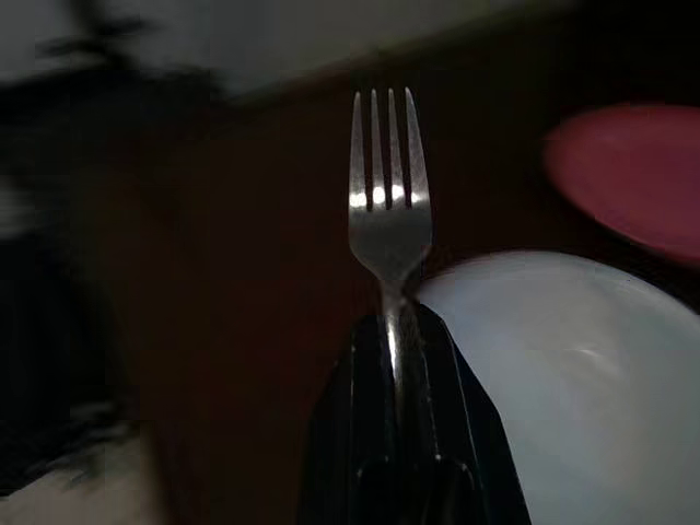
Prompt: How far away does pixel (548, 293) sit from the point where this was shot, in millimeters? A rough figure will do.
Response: 258

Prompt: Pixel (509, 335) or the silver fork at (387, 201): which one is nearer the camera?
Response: silver fork at (387, 201)

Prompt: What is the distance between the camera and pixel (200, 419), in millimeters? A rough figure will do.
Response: 264

